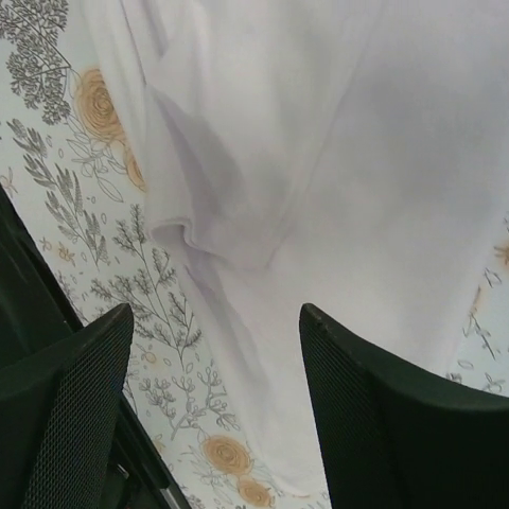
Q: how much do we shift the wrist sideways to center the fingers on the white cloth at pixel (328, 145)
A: 2.1 inches right
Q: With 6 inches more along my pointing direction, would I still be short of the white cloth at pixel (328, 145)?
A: No
